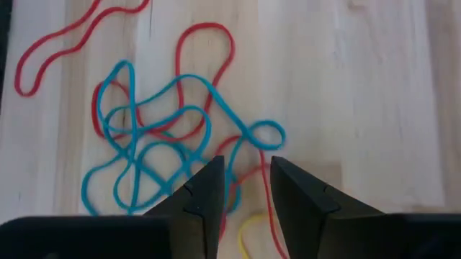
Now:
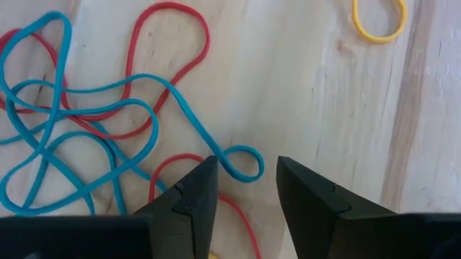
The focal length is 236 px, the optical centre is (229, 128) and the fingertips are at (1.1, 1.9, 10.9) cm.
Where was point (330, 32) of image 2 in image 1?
out of view
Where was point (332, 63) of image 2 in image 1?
[347, 24]
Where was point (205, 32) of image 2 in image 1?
[229, 39]
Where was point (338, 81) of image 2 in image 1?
[358, 39]
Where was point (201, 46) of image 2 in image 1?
[228, 50]
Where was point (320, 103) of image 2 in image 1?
[345, 64]
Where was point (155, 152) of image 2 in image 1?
[211, 142]
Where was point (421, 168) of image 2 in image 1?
out of view
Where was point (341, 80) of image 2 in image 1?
[361, 37]
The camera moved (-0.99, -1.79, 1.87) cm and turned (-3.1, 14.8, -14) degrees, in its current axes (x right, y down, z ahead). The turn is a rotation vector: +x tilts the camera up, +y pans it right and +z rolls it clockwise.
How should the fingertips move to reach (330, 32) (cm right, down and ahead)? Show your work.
Same point in image 1: out of view, so can't triangulate
Depth by eye ~ 12.5 cm
Right of the camera ~ 5.5 cm
Down from the camera ~ -5.2 cm
Offset = (right, down, depth) - fingertips = (5.5, -5.2, 12.5) - (1.1, 1.9, 10.9) = (4.4, -7.1, 1.6) cm
Would closing now pinch that exact spot? no
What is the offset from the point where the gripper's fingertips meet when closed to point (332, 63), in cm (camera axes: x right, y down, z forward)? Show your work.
Same point in image 1: (347, 24)
Lens distortion: small
Corrected for the turn = (347, 24) rotated by (3.1, -14.8, 14) degrees = (301, 42)
Parallax in x = 301 - 332 = -31 px
Pixels from centre = 301 - 229 = 72 px
Depth = (focal length * move right - pixels from centre * move ahead) / parallax = (236 * (-0.99) - 72 * 1.87) / (-31) = (-233.64 - 134.64) / (-31) = -368.28 / (-31) = 11.9 cm
Right of the camera = (x - centre x) * depth / focal length = (332 - 229) * 11.9 / 236 = 5.2 cm
Down from the camera = (y - centre y) * depth / focal length = (63 - 128) * 11.9 / 236 = -3.3 cm
Offset = (right, down, depth) - fingertips = (5.2, -3.3, 11.9) - (1.1, 1.9, 10.9) = (4.1, -5.2, 1.0) cm
Would closing now pinch that exact spot? no
